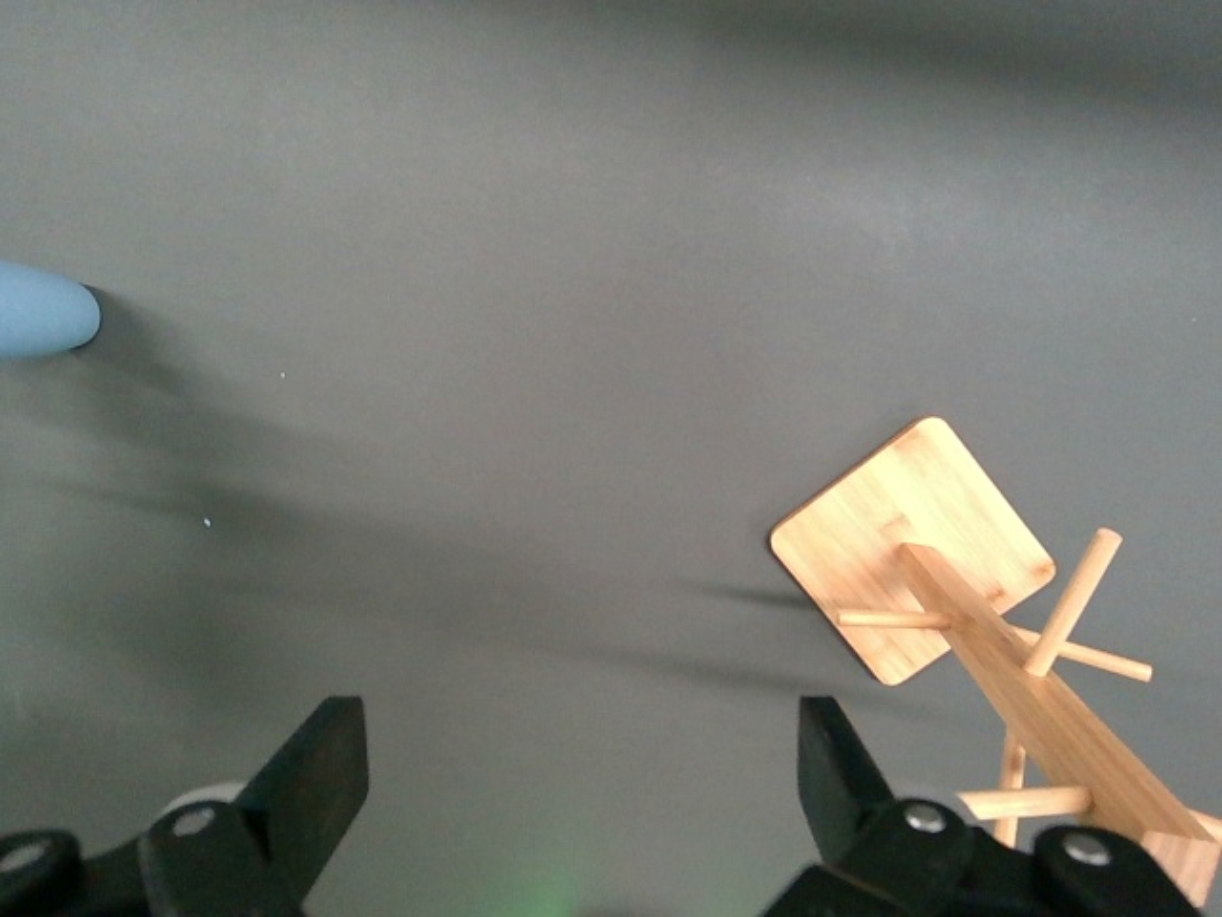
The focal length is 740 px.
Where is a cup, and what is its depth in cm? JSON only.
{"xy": [37, 312], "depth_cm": 55.1}
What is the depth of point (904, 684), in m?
0.598
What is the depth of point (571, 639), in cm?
62.4
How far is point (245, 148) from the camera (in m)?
0.586
